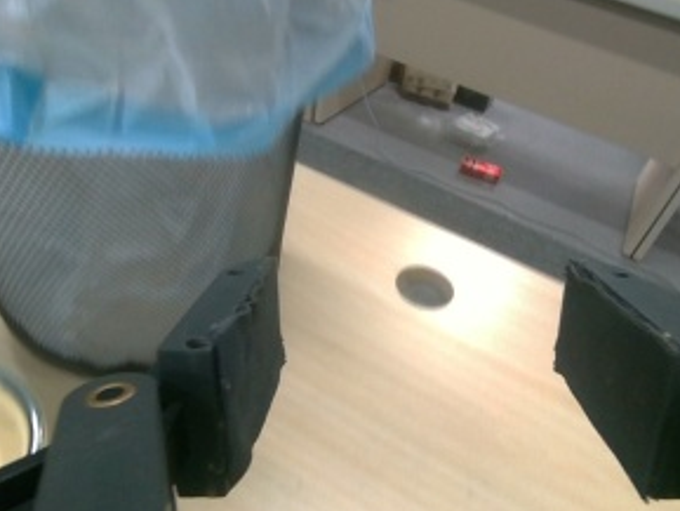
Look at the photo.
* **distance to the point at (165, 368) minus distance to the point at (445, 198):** -159 cm
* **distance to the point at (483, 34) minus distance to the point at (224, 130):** 124 cm
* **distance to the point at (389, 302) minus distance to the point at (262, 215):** 9 cm
